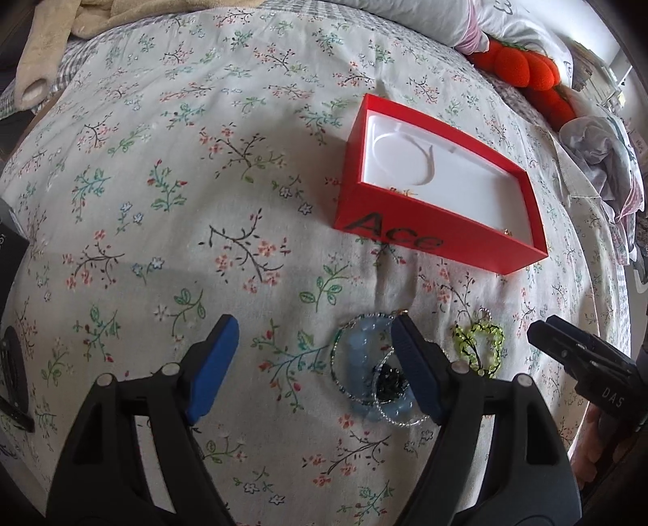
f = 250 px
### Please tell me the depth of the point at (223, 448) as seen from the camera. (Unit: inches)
4.2 inches

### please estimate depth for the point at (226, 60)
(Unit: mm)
252 millimeters

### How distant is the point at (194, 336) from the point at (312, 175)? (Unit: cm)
14.0 centimeters

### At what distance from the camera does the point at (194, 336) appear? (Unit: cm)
13.1 centimeters

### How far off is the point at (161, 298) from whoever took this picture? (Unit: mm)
132 millimeters

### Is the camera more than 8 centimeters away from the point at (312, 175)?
Yep

